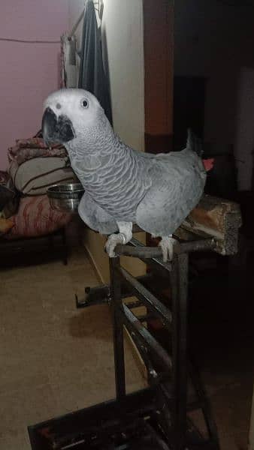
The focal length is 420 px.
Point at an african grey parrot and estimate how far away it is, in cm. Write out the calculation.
Location: (122, 173)
Endpoints: (45, 103), (179, 224)
Apparent span = √((179 - 45)² + (224 - 103)²) = 181 px
Actual span ≈ 21.1 cm
Distance = focal length · actual span / apparent span = 420 · 21.1 / 181 = 49.0 cm
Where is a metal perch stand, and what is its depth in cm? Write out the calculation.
Location: (161, 364)
Endpoints: (116, 447), (204, 197)
Apparent span = √((204 - 116)² + (447 - 197)²) = 265 px
Actual span ≈ 40.2 cm
Distance = focal length · actual span / apparent span = 420 · 40.2 / 265 = 63.7 cm
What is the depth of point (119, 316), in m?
0.681
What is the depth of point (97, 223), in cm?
57.5
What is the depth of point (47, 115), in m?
0.444
